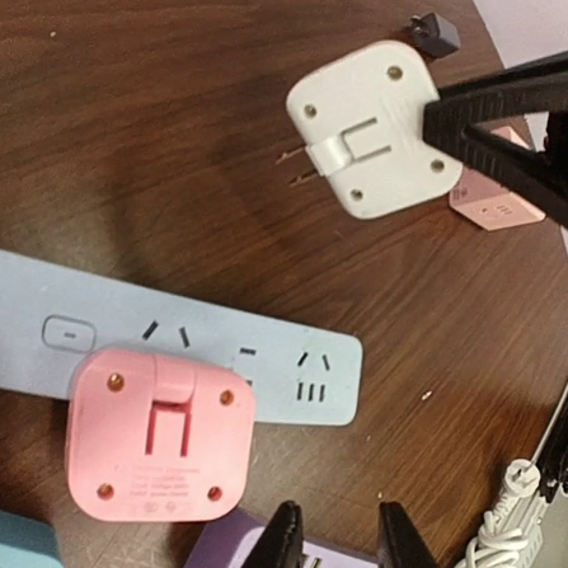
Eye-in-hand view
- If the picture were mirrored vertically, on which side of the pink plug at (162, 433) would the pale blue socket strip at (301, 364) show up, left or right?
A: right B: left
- A
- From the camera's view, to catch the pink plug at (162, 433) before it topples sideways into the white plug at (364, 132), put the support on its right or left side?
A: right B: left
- A
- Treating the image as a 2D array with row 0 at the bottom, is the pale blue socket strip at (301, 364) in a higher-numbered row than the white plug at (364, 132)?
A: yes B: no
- B
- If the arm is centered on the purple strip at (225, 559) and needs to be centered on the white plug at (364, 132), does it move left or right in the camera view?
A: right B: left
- A
